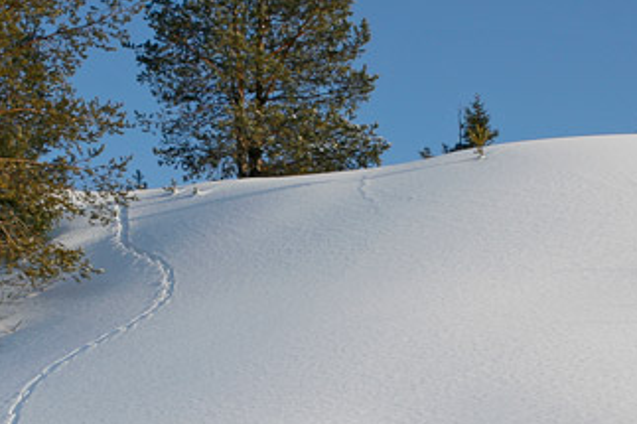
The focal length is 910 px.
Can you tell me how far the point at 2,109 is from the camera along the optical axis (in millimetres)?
13407

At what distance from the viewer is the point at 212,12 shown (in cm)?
2128

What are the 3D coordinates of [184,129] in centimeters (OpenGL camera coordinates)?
(-327, 202, -2208)

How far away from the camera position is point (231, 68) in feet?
69.2

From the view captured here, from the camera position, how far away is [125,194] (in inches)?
567

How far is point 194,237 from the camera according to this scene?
14.7 m

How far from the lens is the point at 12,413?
32.3ft

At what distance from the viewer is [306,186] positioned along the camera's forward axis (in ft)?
52.8

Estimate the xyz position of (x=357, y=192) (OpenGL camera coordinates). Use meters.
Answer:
(0.63, 0.32, -15.40)

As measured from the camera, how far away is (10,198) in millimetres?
13462

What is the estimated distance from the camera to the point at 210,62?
70.6 ft
